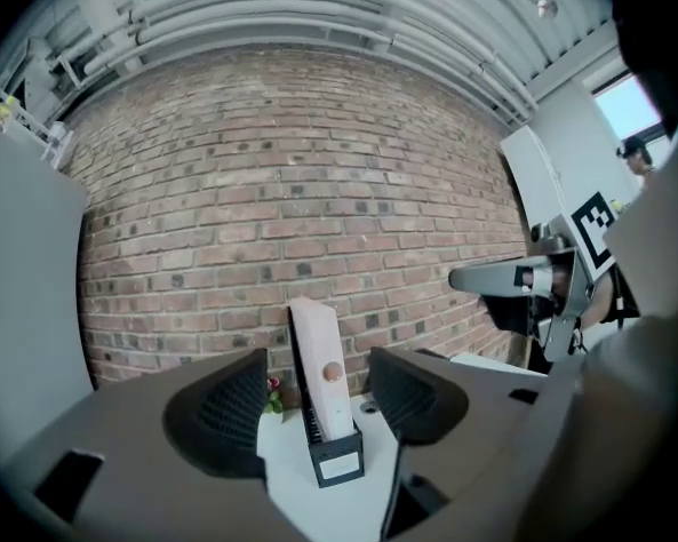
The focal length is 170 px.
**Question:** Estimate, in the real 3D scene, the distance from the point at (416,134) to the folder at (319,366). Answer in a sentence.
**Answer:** They're about 96.2 cm apart.

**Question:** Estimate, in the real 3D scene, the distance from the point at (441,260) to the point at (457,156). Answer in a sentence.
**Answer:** They're about 62.9 cm apart.

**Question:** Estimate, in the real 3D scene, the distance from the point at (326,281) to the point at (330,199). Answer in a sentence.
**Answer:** They're about 25.3 cm apart.

